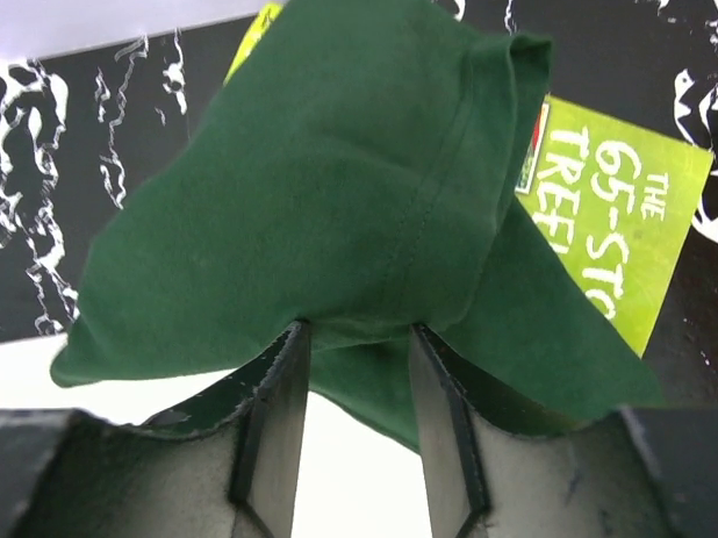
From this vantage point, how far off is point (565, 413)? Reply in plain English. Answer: Roughly 155 millimetres.
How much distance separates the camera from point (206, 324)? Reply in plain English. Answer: 155 millimetres or so.
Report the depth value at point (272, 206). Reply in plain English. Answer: Looks like 147 millimetres.
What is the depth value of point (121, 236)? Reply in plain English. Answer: That's 157 millimetres.
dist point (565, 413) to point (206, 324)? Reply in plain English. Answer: Looks like 127 millimetres.
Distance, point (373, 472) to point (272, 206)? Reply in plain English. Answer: It comes to 124 millimetres.
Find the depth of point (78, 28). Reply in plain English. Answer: Around 230 millimetres.
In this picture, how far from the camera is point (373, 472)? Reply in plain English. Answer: I'd estimate 196 millimetres.
